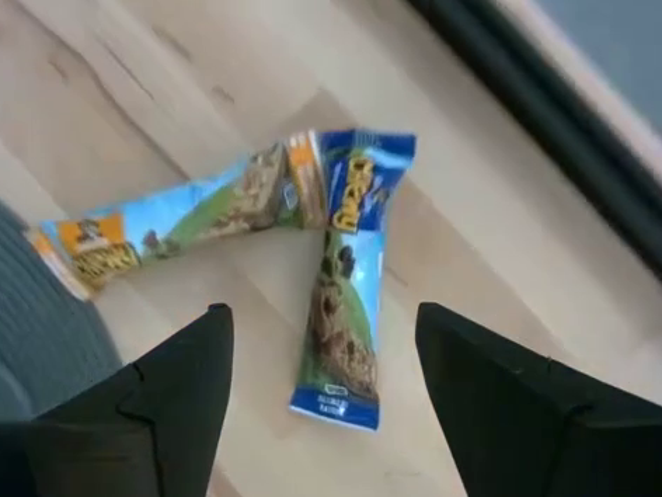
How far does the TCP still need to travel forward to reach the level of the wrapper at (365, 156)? Looks like 9.7 cm.
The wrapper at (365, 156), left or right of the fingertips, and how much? My estimate is 2.0 cm right.
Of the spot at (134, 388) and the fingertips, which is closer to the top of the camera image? The fingertips are closer to the top edge than the spot at (134, 388).
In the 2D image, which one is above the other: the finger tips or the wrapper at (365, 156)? The wrapper at (365, 156) appears above the finger tips in the 2D image.
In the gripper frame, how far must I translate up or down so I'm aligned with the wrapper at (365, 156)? The wrapper at (365, 156) is 2.4 cm up.
